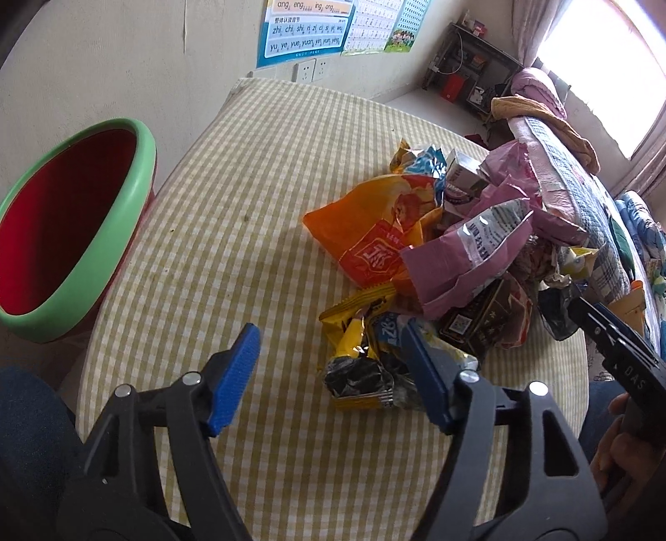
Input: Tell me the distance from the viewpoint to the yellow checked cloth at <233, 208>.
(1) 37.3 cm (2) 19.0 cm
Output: 2
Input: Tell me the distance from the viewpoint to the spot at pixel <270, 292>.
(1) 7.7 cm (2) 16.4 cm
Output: 2
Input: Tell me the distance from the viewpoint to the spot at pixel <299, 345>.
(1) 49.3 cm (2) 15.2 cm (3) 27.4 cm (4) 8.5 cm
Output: 2
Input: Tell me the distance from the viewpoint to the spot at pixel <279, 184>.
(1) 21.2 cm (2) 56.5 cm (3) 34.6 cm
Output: 1
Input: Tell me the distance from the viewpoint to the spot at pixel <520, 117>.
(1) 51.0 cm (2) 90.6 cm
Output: 2
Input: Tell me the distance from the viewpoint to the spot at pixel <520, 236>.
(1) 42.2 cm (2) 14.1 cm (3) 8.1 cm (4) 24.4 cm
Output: 2
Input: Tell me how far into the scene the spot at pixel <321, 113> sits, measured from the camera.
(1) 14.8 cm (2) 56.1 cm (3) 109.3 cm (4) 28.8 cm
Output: 4
